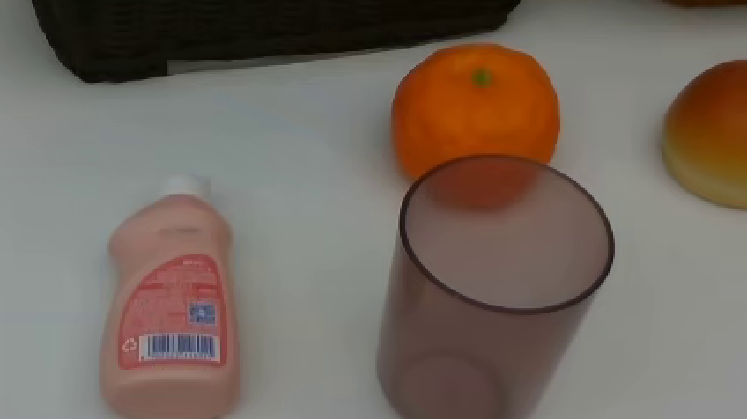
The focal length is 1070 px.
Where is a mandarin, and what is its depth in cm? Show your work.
Pixel: (476, 110)
Opposite edges: (392, 118), (556, 97)
Apparent span = √((556 - 392)² + (118 - 97)²) = 165 px
Actual span ≈ 7.1 cm
Distance = focal length × actual span / apparent span = 1070 × 7.1 / 165 = 46.0 cm
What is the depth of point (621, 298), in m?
0.46
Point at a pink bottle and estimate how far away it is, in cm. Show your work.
Pixel: (171, 324)
Opposite edges: (113, 301), (235, 301)
Apparent span = 235 - 113 = 122 px
Actual span ≈ 4.8 cm
Distance = focal length × actual span / apparent span = 1070 × 4.8 / 122 = 42.1 cm
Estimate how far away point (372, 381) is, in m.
0.43
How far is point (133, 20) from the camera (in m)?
0.50
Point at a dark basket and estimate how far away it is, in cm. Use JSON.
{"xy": [300, 11], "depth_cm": 51.4}
